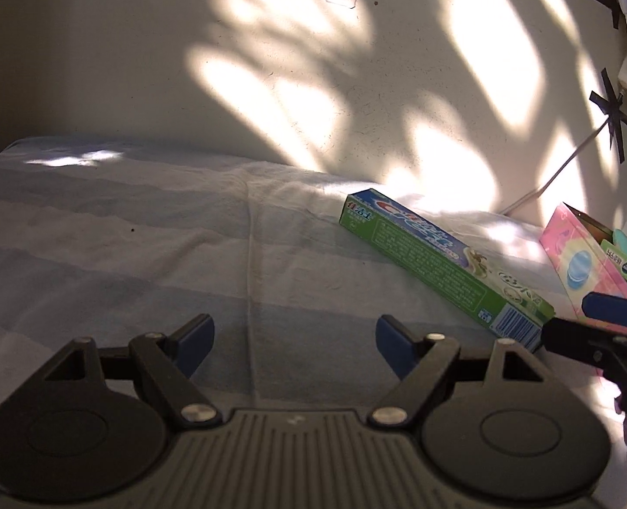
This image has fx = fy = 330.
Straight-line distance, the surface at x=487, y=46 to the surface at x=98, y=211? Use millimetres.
462 millimetres.
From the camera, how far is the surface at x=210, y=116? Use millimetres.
350 millimetres.
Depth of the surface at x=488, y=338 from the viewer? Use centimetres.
21.0 centimetres.
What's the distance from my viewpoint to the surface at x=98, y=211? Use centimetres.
22.1 centimetres.
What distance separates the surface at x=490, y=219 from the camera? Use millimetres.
413 millimetres.
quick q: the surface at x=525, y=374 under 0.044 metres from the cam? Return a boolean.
False
